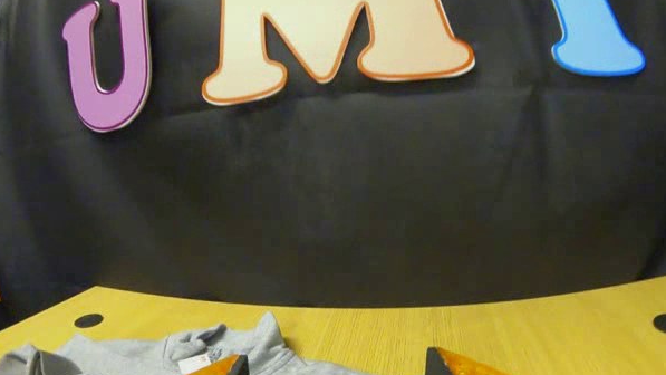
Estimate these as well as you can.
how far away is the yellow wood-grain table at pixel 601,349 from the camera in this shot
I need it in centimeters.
27.2 centimeters
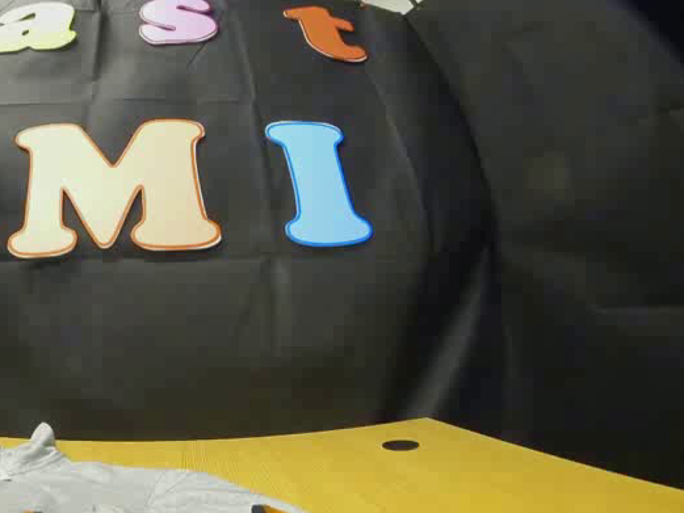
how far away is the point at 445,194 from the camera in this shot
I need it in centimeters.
88.9 centimeters
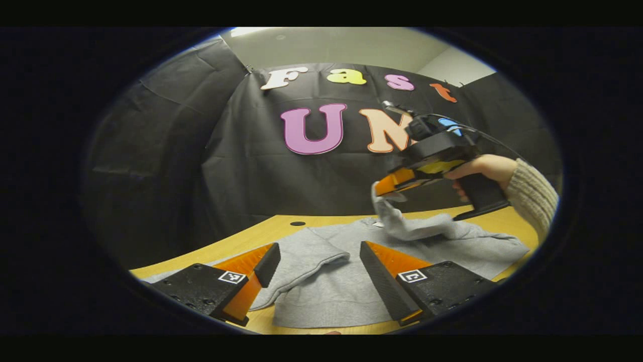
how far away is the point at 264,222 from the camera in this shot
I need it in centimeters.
54.6 centimeters
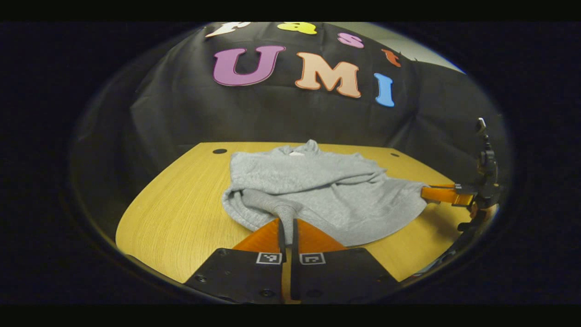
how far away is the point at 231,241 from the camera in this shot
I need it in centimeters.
15.8 centimeters
